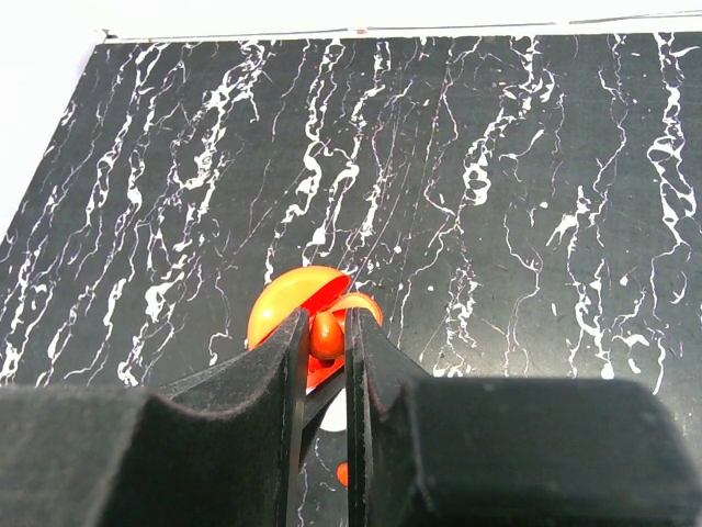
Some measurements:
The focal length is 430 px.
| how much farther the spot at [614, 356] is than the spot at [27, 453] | 0.301m |
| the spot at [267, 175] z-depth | 0.470m |
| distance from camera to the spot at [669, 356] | 0.322m |
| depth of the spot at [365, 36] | 0.501m |
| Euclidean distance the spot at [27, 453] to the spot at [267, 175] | 0.460m |
